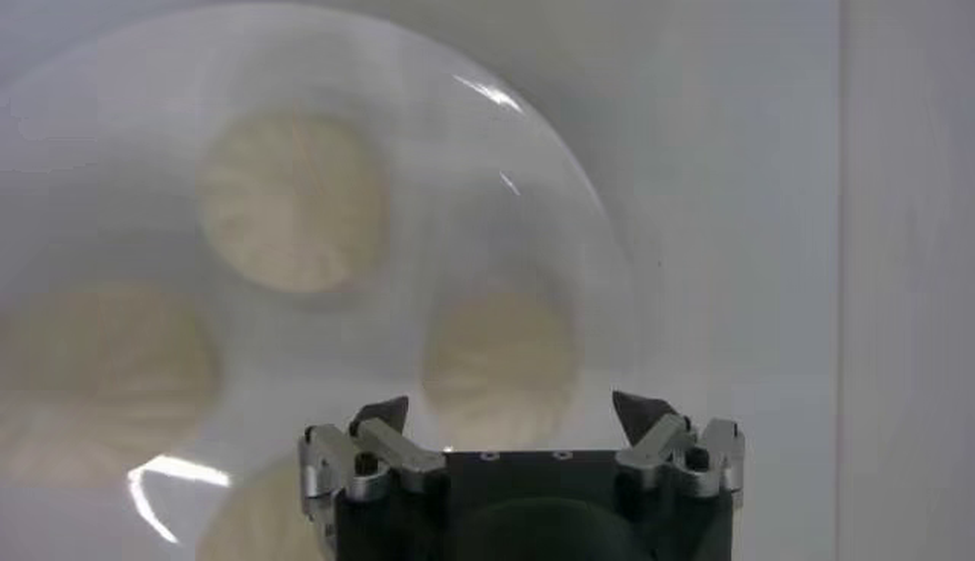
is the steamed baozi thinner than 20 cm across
yes
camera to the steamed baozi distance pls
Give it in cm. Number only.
23.4
